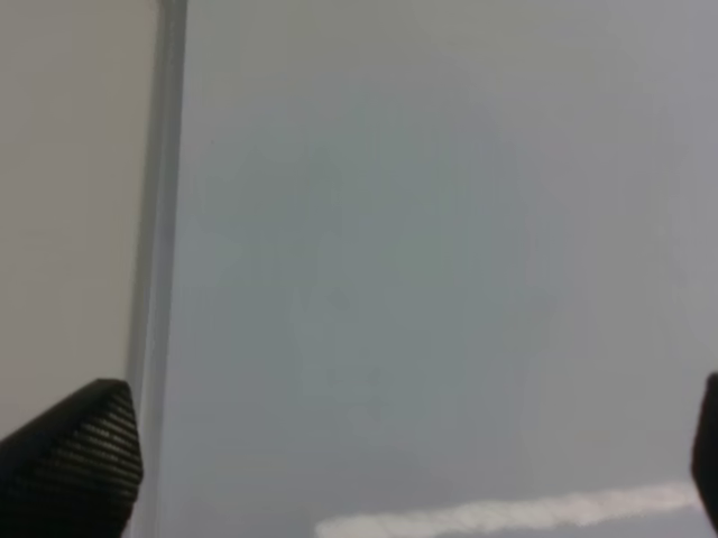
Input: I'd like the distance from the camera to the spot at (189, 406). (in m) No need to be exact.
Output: 0.39 metres
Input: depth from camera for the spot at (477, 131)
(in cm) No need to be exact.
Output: 46 centimetres
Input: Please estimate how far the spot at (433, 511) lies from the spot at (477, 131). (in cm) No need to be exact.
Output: 25 centimetres
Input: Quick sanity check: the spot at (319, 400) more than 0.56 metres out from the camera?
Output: No
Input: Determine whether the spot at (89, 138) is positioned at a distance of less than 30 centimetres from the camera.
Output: No
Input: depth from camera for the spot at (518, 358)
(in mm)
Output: 408 millimetres
